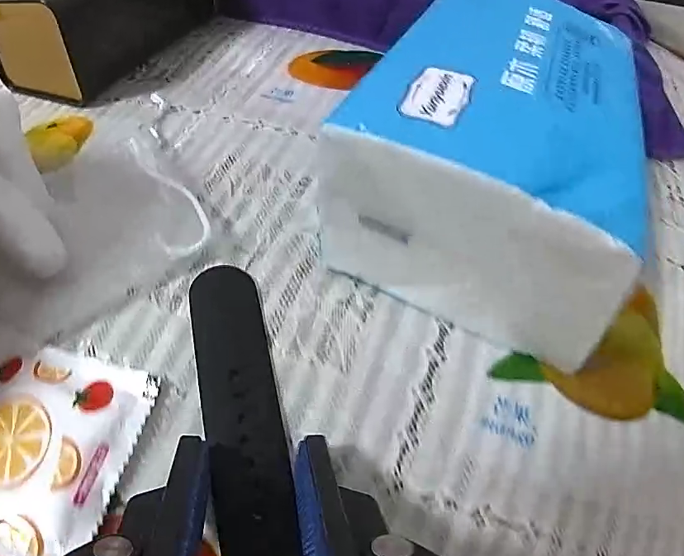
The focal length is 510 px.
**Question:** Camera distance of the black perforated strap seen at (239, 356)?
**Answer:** approx. 13.8cm

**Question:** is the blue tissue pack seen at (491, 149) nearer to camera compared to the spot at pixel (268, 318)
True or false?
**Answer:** true

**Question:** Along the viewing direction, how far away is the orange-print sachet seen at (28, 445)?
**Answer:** approx. 11.5cm

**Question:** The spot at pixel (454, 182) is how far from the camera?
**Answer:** approx. 11.8cm

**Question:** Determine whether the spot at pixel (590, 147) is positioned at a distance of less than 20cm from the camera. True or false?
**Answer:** true

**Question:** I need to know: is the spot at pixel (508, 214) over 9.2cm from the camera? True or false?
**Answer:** true

